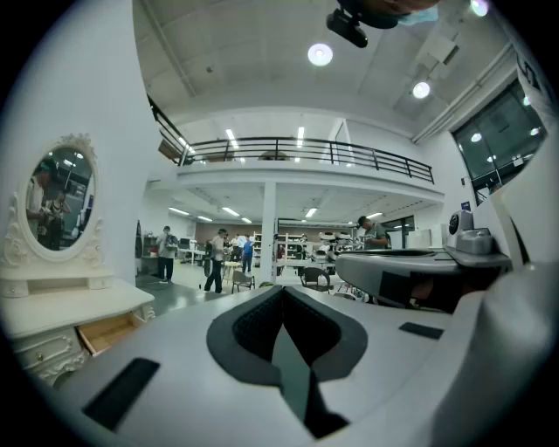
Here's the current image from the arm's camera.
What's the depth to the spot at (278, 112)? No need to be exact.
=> 320 centimeters or so.
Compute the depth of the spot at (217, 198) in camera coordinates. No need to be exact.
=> I'd say 427 centimeters.
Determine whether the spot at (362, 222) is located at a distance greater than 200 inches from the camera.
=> Nope
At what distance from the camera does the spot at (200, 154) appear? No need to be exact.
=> Roughly 296 centimeters from the viewpoint.
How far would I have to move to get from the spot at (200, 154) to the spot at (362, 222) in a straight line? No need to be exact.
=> The distance is about 414 centimeters.
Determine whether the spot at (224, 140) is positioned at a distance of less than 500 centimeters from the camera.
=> Yep
